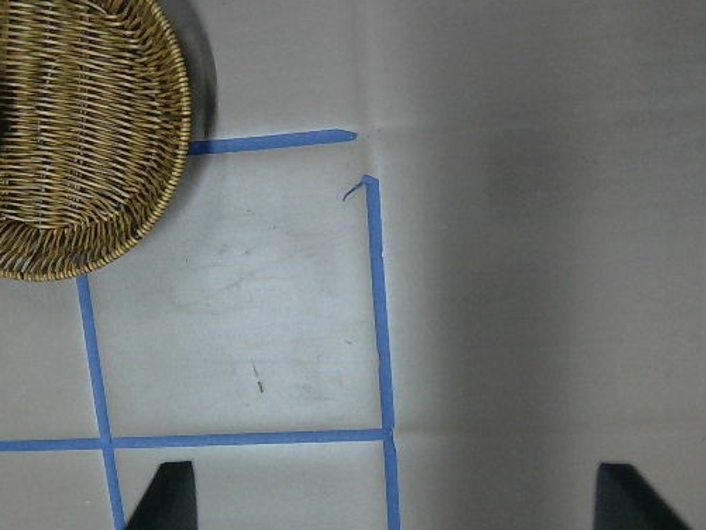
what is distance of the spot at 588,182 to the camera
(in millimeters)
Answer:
471 millimeters
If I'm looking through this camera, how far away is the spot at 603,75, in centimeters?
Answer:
45.4 centimeters
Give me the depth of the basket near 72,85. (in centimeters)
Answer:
47.7 centimeters
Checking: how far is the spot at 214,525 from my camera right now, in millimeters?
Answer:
554 millimeters
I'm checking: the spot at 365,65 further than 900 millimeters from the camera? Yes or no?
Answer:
No
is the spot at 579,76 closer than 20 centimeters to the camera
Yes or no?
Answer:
No
